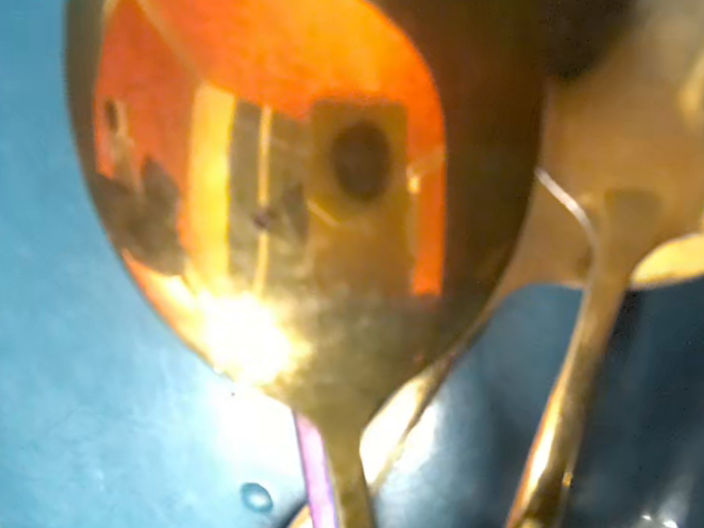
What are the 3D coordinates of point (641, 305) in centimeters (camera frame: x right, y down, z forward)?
(3.5, 0.5, 7.4)

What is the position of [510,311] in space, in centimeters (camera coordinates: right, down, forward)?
(2.0, 0.6, 8.0)

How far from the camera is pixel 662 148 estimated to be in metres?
0.064

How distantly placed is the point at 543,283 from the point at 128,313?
0.065m

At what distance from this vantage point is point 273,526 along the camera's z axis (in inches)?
4.28

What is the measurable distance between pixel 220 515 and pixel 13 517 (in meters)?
0.051

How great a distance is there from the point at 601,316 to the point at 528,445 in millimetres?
23

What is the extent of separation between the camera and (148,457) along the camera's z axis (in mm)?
114

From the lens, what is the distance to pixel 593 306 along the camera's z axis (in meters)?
0.071

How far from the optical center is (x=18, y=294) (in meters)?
0.110

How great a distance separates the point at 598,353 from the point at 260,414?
0.175 ft

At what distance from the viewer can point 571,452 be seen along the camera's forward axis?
0.079 m

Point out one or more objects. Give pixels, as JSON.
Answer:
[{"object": "spoon", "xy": [307, 183]}]

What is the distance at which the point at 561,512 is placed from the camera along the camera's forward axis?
8.2 cm

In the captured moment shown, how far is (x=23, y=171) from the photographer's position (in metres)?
0.101
